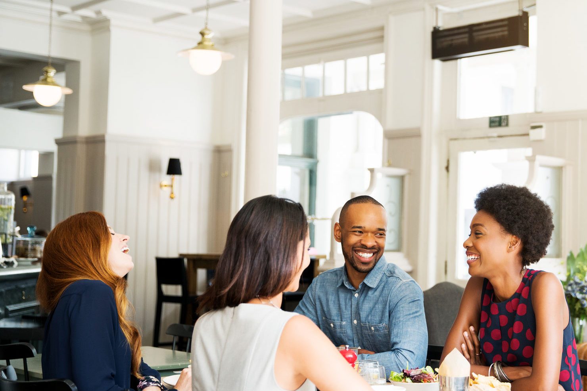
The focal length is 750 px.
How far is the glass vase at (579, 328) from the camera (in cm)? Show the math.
Edge pixels: (579, 317), (577, 343)
Physical size ≈ 18.8 cm
Size in pixels = √((579 - 577)² + (343 - 317)²) = 26 px
Distance from the camera = focal length · physical size / size in pixels = 750 · 18.8 / 26 = 542.3 cm
